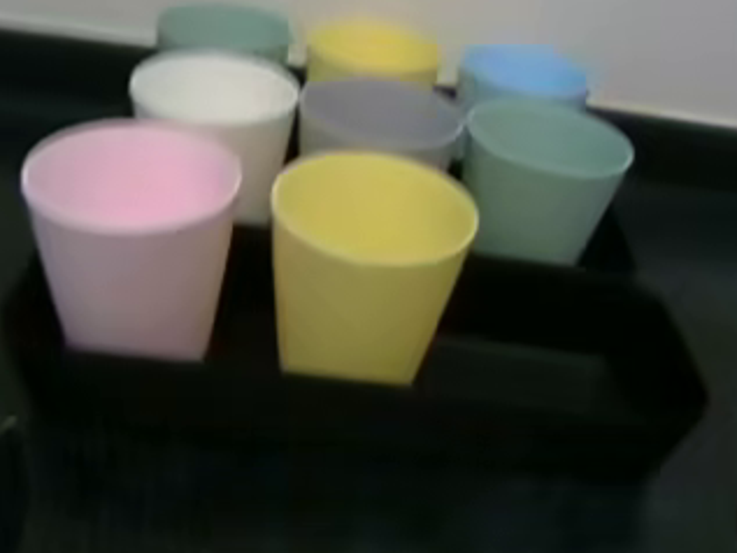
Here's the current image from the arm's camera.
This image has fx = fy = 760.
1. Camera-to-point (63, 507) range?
Around 10.1 in.
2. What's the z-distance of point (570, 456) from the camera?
Close to 11.4 in.
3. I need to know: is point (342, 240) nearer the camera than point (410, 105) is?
yes
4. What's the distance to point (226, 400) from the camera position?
Estimated at 10.8 in.
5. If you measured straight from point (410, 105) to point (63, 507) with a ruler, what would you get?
It comes to 9.6 in.
